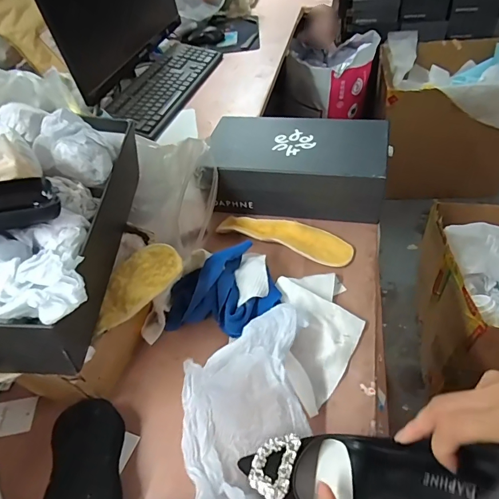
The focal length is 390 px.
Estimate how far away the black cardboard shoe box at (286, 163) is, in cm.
65.6
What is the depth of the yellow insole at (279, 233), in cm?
60.9
